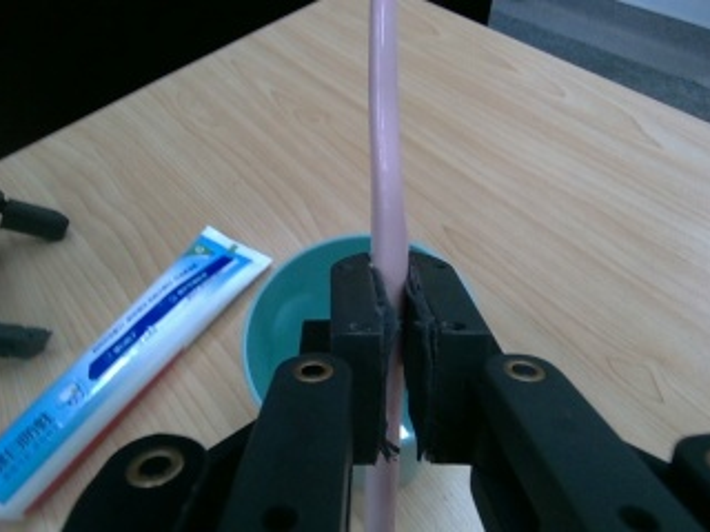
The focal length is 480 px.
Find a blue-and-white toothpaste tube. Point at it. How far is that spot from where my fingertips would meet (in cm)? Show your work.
Where the fingertips would meet: pixel (383, 293), depth ~ 11.2 cm
Blue-and-white toothpaste tube: pixel (23, 459), depth ~ 23.0 cm
Ahead = object depth - fingertip depth = 23.0 - 11.2 = 11.8 cm
Right of the fingertips ~ -16.3 cm
Down from the fingertips ~ 8.7 cm
Straight-line distance = sqrt(ahead**2 + right**2 + down**2) = sqrt(11.8**2 + (-16.3)**2 + 8.7**2) = 21.9 cm
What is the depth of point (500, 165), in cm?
35.2
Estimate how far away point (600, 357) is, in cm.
26.0
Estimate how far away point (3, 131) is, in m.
0.599
